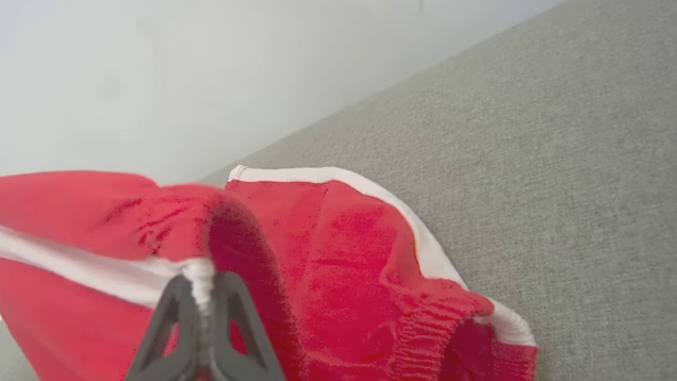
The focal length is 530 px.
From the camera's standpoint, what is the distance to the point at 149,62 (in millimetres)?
629

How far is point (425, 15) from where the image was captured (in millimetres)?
561

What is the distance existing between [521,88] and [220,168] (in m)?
0.42

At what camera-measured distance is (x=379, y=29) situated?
574 mm

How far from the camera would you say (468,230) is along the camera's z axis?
279 mm

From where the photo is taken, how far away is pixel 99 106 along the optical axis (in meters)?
0.67

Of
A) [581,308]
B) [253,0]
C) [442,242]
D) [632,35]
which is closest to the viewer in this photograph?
[581,308]

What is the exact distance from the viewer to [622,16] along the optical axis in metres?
0.38

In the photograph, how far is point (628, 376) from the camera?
0.18 m

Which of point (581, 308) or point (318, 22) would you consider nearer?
point (581, 308)

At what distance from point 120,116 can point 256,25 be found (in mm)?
229

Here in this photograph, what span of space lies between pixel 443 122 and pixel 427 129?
0.039 feet

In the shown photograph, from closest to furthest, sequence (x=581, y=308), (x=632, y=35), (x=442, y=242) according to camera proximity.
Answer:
(x=581, y=308) < (x=442, y=242) < (x=632, y=35)

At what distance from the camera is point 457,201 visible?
0.30m

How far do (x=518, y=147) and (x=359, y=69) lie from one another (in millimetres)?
315

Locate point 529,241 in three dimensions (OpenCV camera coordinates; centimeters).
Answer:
(8.3, 2.4, 25.2)

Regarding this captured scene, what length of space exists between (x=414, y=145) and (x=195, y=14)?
33.6 centimetres

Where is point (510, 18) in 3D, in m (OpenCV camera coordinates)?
(0.154, -0.155, 0.553)

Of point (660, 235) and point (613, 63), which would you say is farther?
point (613, 63)

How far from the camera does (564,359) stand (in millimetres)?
199

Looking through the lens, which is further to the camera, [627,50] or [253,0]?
[253,0]

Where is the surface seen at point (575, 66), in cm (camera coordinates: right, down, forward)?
(13.5, -7.0, 35.3)

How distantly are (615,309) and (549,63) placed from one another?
209 mm
